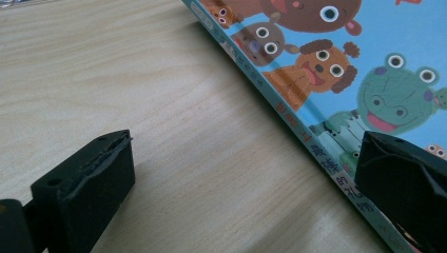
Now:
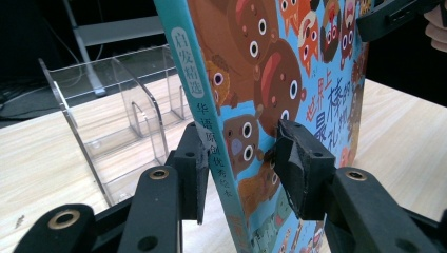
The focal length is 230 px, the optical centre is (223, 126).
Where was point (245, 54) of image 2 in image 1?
moved
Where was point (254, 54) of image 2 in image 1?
moved
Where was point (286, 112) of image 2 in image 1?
moved
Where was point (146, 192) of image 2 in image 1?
on the gripper
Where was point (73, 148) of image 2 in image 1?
out of view
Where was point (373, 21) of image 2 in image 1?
moved
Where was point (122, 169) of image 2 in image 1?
out of view
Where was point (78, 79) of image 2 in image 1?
out of view
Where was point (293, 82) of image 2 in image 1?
moved
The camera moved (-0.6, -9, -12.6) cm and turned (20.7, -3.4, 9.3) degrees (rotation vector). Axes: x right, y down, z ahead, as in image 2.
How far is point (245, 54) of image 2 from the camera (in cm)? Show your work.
Match in image 1: it moved, so can't triangulate
Estimated depth ~ 8.0 cm
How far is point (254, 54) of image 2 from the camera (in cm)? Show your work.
Match in image 1: it moved, so can't triangulate
Estimated depth ~ 8.4 cm
